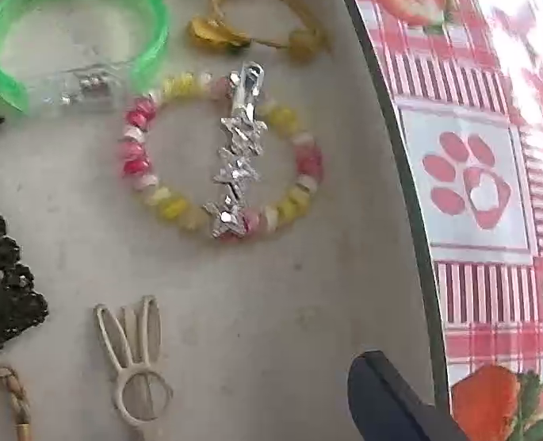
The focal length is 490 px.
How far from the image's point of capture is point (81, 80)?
0.160 metres

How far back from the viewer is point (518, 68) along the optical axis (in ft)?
0.789

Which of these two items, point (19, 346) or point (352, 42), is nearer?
point (19, 346)

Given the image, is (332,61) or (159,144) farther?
(332,61)

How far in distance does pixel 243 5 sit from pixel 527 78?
0.533 feet

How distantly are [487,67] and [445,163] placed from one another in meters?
0.073

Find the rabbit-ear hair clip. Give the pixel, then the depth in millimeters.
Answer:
(138,385), 144 millimeters

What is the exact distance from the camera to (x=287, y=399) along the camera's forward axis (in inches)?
6.10

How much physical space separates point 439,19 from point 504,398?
7.30 inches

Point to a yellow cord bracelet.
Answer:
(257, 24)

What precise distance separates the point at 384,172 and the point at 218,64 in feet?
0.256

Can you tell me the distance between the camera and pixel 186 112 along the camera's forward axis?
0.587 feet

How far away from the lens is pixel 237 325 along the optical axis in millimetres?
159

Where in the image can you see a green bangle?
(74,36)

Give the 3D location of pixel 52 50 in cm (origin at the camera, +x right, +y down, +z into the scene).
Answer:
(-8.6, -7.0, 17.5)

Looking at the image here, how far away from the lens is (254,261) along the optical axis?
167mm

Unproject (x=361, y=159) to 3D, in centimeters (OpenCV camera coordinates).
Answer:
(3.5, -2.3, 18.2)

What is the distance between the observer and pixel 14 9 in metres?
0.173

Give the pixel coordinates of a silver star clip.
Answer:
(240, 142)

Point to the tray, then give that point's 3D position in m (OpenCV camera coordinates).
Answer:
(403, 182), at (0.045, -0.012, 0.159)

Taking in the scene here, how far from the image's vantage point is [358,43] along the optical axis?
17.6cm

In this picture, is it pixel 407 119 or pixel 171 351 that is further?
pixel 407 119
